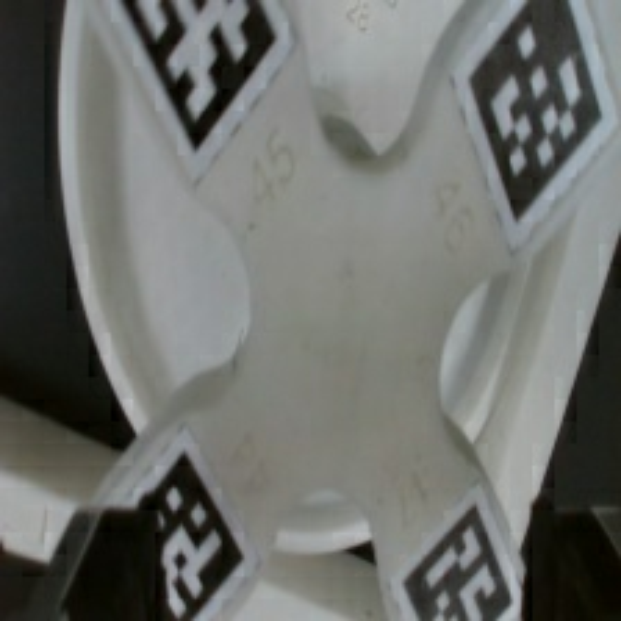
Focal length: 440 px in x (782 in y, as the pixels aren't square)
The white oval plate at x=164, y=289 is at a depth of 0.197m.
